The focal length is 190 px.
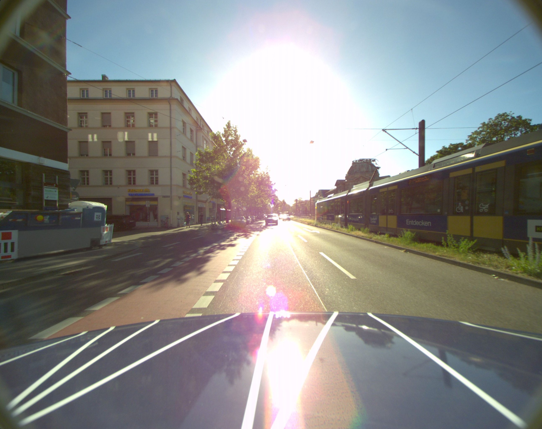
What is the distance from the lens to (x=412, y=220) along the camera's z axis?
26.7 feet

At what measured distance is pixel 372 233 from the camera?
452 inches

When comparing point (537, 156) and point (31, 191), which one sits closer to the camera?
point (537, 156)

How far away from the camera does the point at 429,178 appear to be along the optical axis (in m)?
7.33

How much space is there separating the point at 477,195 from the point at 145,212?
3286cm

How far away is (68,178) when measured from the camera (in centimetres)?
1050

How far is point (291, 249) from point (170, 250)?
6.16 meters

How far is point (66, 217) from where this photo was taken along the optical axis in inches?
323

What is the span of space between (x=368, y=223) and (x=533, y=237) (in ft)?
24.9

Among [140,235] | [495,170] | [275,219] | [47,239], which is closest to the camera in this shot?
[495,170]

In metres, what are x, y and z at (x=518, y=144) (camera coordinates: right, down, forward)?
(6.29, -1.82, 4.86)

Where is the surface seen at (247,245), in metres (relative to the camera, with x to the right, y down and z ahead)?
(-1.33, 1.57, 10.38)

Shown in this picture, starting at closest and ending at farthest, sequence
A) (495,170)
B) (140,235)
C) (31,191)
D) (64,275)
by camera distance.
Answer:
(495,170) < (64,275) < (31,191) < (140,235)

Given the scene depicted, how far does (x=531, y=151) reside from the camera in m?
4.51

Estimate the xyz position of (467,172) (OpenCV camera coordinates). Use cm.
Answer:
(606, -135, 590)

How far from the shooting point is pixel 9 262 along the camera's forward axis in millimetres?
6079

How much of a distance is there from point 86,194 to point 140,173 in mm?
6845

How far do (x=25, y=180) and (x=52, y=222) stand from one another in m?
3.53

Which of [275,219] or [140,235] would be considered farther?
[275,219]

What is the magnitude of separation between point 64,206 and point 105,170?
51.2 ft

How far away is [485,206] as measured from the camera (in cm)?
542

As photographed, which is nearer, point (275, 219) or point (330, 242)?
point (330, 242)

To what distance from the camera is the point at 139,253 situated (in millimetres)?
8992
